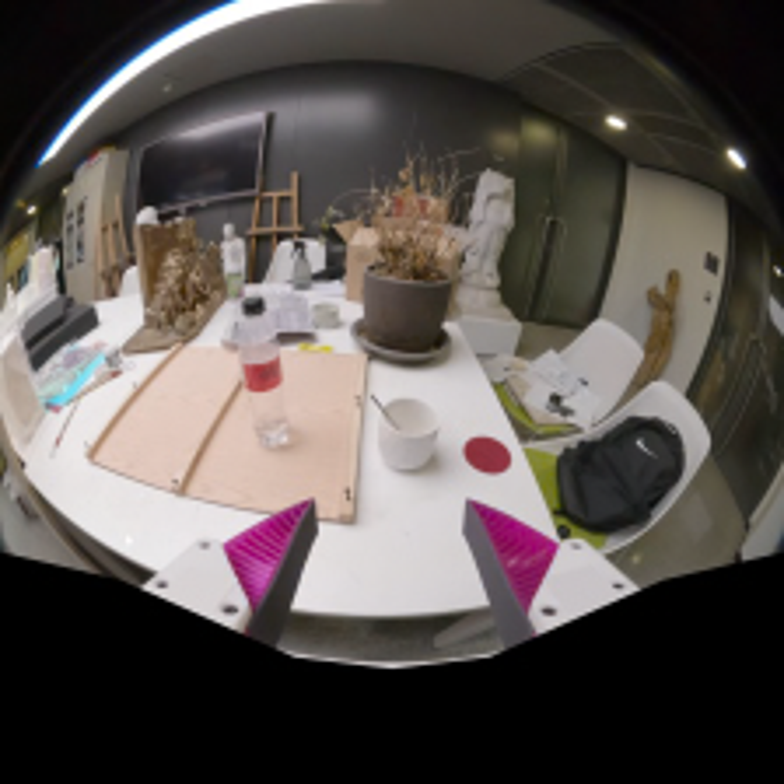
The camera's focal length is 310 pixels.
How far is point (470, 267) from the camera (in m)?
2.312
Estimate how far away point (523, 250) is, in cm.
281.0
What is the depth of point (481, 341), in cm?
231.1
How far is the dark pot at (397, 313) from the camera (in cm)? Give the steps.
Real size: about 18.5 cm
Opposite edges: (366, 305), (442, 319)
Size in the image = sqrt((442 - 366)^2 + (319 - 305)^2) = 77 px
Depth = focal length * real size / size in the image = 310 * 18.5 / 77 = 74.5 cm
